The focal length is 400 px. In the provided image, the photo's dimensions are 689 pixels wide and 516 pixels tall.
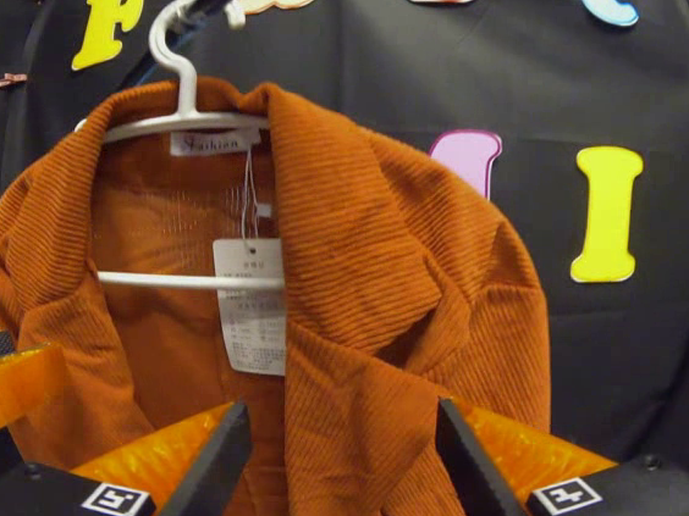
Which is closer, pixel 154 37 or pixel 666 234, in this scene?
pixel 154 37

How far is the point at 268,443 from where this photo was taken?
220 millimetres

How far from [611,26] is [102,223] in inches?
40.06

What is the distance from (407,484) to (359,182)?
0.20 m

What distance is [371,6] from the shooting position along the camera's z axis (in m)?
0.64

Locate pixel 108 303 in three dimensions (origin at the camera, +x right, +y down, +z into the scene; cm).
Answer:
(-14.4, 3.4, 20.7)

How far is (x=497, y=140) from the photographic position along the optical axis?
2.123 feet

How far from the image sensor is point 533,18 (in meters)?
0.60

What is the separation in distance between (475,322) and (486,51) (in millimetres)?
691

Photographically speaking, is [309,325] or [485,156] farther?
[485,156]

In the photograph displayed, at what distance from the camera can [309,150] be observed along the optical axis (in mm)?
172

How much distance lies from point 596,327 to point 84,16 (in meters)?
1.52

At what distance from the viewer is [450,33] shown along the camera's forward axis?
0.63 meters

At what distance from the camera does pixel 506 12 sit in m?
0.61

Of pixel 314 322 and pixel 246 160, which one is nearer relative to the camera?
pixel 314 322

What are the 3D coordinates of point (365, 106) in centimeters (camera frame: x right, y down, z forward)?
(4.1, -31.9, 67.7)

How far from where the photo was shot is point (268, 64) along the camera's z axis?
0.69m

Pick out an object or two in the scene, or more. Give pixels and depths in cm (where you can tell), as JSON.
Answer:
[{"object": "paper tag", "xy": [249, 305], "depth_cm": 21.4}, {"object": "white hanger", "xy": [185, 122]}]
